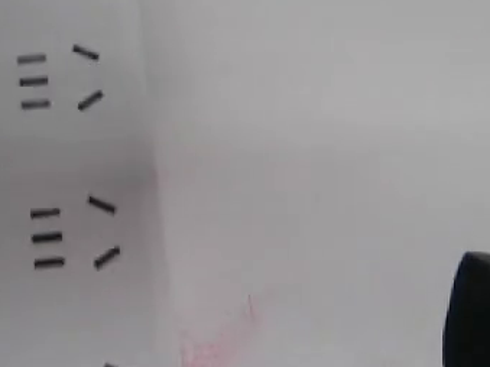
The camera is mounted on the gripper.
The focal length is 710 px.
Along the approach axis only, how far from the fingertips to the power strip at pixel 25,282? 2.2 in
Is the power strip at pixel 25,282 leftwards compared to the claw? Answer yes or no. yes
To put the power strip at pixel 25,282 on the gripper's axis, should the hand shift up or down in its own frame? down
